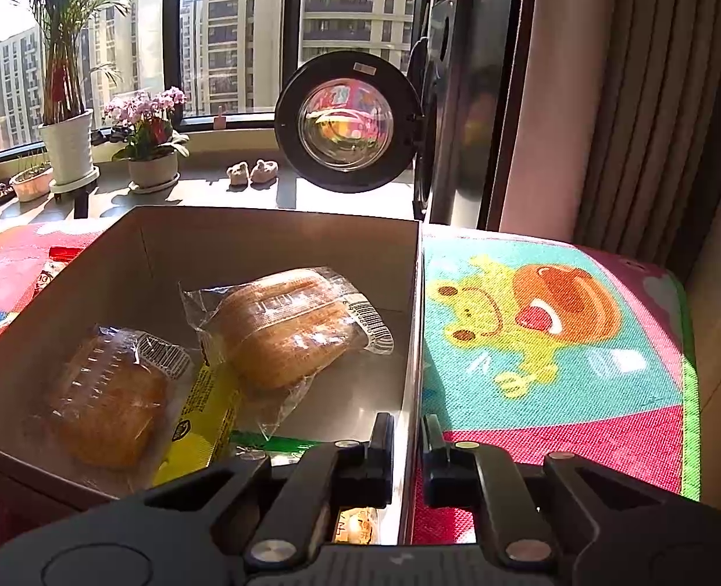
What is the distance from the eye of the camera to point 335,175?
145.0 cm

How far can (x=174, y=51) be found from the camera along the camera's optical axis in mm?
1995

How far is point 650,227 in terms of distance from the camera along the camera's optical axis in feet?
1.485

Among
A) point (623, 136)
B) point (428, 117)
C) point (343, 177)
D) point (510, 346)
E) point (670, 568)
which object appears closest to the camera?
point (670, 568)

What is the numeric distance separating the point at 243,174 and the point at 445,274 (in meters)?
1.836

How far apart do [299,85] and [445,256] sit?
1228mm

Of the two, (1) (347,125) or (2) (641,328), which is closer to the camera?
(2) (641,328)

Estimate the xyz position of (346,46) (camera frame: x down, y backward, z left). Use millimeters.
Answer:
(-1295, -2022, 98)

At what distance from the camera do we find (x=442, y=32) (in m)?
0.858

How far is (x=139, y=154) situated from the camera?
6.117ft

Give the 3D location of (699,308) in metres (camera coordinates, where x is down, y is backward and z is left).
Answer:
(0.013, -0.453, -0.452)

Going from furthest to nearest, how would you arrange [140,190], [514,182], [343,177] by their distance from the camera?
[140,190]
[343,177]
[514,182]

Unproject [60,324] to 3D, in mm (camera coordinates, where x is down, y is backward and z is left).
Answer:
(14, -199, 168)

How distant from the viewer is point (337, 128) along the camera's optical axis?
1.478 metres

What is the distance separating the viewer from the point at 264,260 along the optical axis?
261 millimetres

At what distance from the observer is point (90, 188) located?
2.027 metres

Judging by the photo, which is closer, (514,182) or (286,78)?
(514,182)

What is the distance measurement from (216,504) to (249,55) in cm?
245.2

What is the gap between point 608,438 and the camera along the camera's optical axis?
19.5 centimetres

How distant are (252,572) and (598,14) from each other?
49.3 cm

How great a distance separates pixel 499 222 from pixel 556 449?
39.3 cm

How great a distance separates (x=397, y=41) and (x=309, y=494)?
7.792 ft

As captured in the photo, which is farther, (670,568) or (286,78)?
(286,78)
